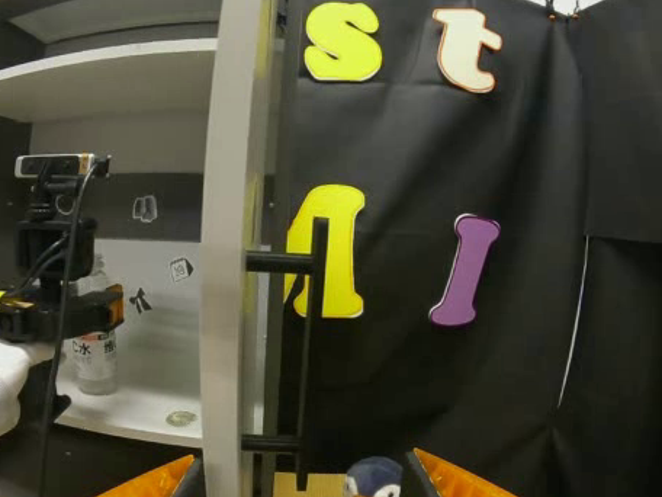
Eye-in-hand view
Question: Does the camera see the spot at pixel [12, 111] at a greater distance than the spot at pixel [436, 268]? Return a boolean.
Answer: false

Question: Please report the distance between the lens and the spot at pixel [640, 445]. Give it in millimeters. A rough figure will do.
Answer: 953 mm

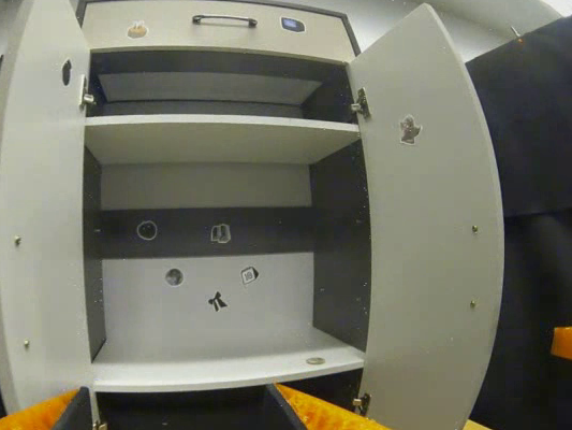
Question: Does the camera see the cabinet near [223, 138] at a greater distance than the spot at pixel [210, 216]? Return a boolean.
Answer: false

Question: Please report the distance between the lens and the spot at pixel [364, 112]. Give it in millimeters. A rough figure will do.
Answer: 554 mm

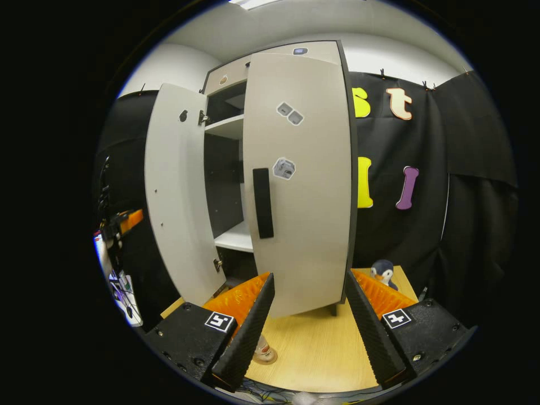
Question: Does the camera see the spot at pixel [367, 237] at a greater distance than the spot at pixel [300, 301]? Return a boolean.
Answer: true

Question: Please report the distance between the lens and the spot at pixel [427, 230]. Give it in millimeters. A rough figure will do.
Answer: 906 mm

